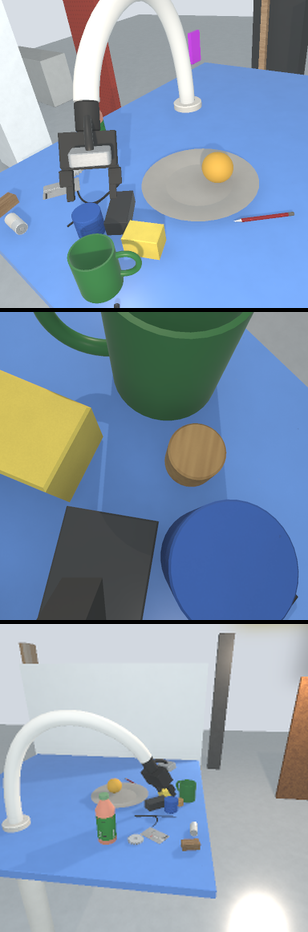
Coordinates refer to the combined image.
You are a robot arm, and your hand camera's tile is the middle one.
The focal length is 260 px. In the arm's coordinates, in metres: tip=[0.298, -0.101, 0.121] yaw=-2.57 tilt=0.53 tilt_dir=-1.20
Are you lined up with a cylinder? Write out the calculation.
Cylinder: at (230, 563)
Going straight down, the gripper lands at: (194, 584)
Gap right in the picture ≈ 0.015 m
Gap up in the picture ≈ 0.008 m
Picture right, in the arm's axes = (cos(yaw), sin(yaw)) = (cos(-2.57), sin(-2.57)) = (-0.841, -0.541)
Picture up, in the arm's axes = (-sin(yaw), cos(yaw)) = (0.541, -0.841)
Move = gap right × picture right + gap up × picture up = 0.015 × (-0.841, -0.541) + 0.008 × (0.541, -0.841) = (-0.008, -0.015) m
New position = tip + move = (0.298, -0.101) + (-0.008, -0.015) = (0.290, -0.116) m
Distance to move = √((-0.008)² + (-0.015)²) = 0.017 m
Lined up (within 0.02 m)? 0.017 < 0.02, so yes
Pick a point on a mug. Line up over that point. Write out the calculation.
Mug: at (161, 356)
Going straight down, the gripper lands at: (194, 584)
Gap right in the picture ≈ -0.016 m
Gap up in the picture ≈ 0.092 m
Picture right, in the arm's axes = (cos(yaw), sin(yaw)) = (cos(-2.57), sin(-2.57)) = (-0.841, -0.541)
Picture up, in the arm's axes = (-sin(yaw), cos(yaw)) = (0.541, -0.841)
Move = gap right × picture right + gap up × picture up = -0.016 × (-0.841, -0.541) + 0.092 × (0.541, -0.841) = (0.063, -0.069) m
New position = tip + move = (0.298, -0.101) + (0.063, -0.069) = (0.361, -0.170) m
Distance to move = √(0.063² + (-0.069)²) = 0.093 m
Lined up before the move (within 0.02 m)? 0.093 ≥ 0.02, so no
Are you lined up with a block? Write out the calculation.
Block: at (106, 558)
Going straight down, the gripper lands at: (194, 584)
Gap right in the picture ≈ -0.037 m
Gap up in the picture ≈ 0.009 m
Picture right, in the arm's axes = (cos(yaw), sin(yaw)) = (cos(-2.57), sin(-2.57)) = (-0.841, -0.541)
Picture up, in the arm's axes = (-sin(yaw), cos(yaw)) = (0.541, -0.841)
Move = gap right × picture right + gap up × picture up = -0.037 × (-0.841, -0.541) + 0.009 × (0.541, -0.841) = (0.036, 0.012) m
New position = tip + move = (0.298, -0.101) + (0.036, 0.012) = (0.334, -0.089) m
Distance to move = √(0.036² + 0.012²) = 0.038 m
Lined up (within 0.02 m)? 0.038 ≥ 0.02, so no
